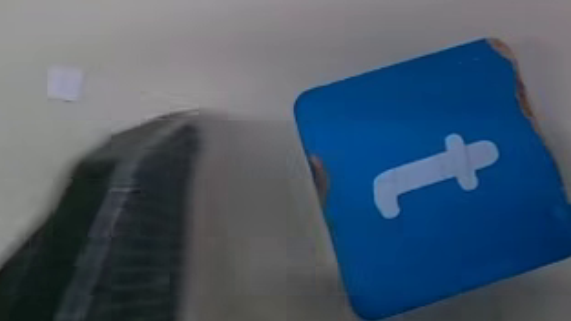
A grasp on the blue block requires a jaw opening of about 3 centimeters.
